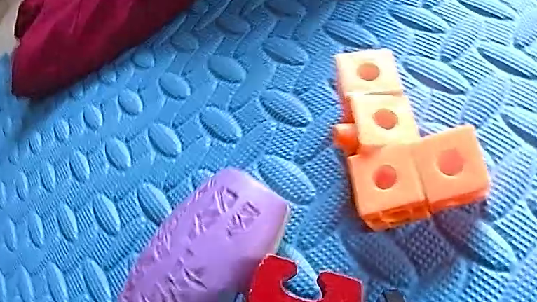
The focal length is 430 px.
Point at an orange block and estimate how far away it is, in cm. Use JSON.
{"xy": [453, 174], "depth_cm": 11.6}
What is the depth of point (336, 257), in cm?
13.9
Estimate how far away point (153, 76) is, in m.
0.223
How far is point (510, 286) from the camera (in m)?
0.115
